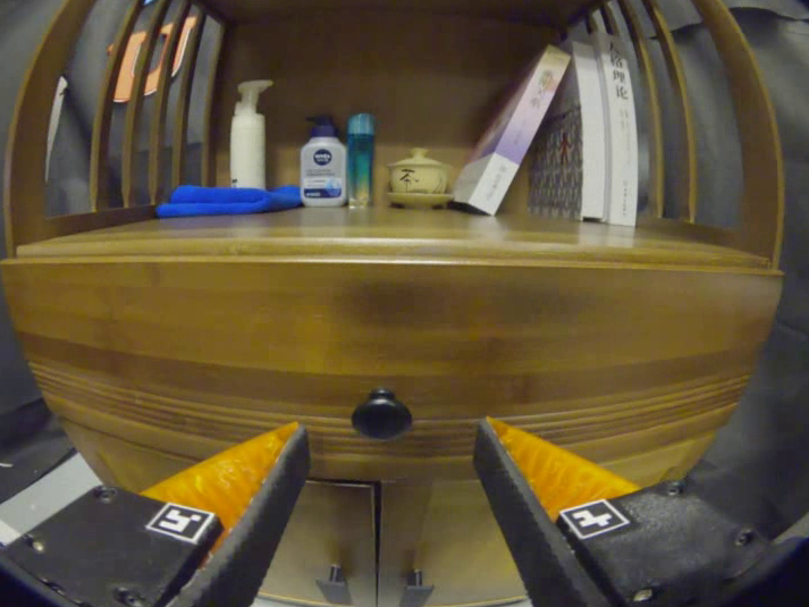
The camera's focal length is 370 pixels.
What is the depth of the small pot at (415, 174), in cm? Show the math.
Physical size ≈ 6.9 cm
Edges: (389, 170), (451, 170)
Size in the image = 451 - 389 = 62 px
Distance = focal length * physical size / size in the image = 370 * 6.9 / 62 = 41.2 cm
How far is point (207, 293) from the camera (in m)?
0.140
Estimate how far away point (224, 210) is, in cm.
31.6
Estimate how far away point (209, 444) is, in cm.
16.5
